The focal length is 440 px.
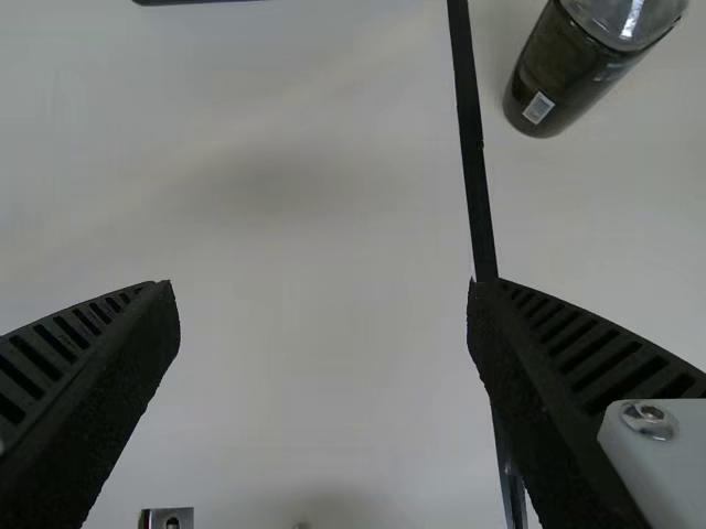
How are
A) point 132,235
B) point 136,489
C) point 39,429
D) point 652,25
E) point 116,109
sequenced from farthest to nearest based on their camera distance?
point 116,109 > point 132,235 > point 136,489 > point 652,25 > point 39,429

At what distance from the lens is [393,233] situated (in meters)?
0.343

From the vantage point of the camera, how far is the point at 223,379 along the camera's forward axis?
0.320 meters

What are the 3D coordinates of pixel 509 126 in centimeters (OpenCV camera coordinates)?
(13.0, -11.6, 36.2)

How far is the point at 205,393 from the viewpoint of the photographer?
318 mm

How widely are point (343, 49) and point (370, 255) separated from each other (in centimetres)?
18.6

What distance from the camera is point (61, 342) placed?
8.5 centimetres

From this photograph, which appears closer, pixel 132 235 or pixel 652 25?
pixel 652 25

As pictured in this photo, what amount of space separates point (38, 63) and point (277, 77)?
21.1 centimetres

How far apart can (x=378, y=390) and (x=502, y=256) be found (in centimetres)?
14.1

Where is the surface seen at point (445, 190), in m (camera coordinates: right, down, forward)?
(0.074, -0.060, 0.350)

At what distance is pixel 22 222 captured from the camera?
13.62 inches

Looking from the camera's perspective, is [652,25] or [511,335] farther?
[652,25]

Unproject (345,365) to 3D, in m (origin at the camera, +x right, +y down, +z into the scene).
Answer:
(-0.006, 0.075, 0.322)

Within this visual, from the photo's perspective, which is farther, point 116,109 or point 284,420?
point 116,109

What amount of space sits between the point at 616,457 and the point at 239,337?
0.964 ft

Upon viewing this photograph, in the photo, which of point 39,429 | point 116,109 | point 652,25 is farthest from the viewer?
point 116,109

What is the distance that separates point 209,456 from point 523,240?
0.941ft

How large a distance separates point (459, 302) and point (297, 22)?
0.924ft

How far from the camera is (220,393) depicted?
31.8 centimetres

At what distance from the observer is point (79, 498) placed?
0.237ft

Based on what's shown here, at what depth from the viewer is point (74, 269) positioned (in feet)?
1.106

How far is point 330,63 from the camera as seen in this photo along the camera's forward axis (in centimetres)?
37.4
